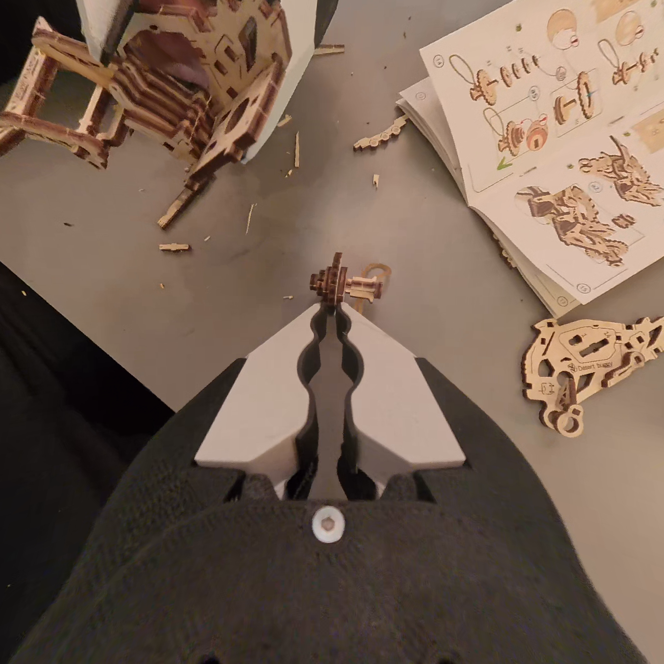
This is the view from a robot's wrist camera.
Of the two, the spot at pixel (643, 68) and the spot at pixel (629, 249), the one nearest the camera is the spot at pixel (629, 249).
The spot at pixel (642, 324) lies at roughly 163 millimetres from the camera.
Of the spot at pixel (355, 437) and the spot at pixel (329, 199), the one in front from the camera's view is the spot at pixel (355, 437).
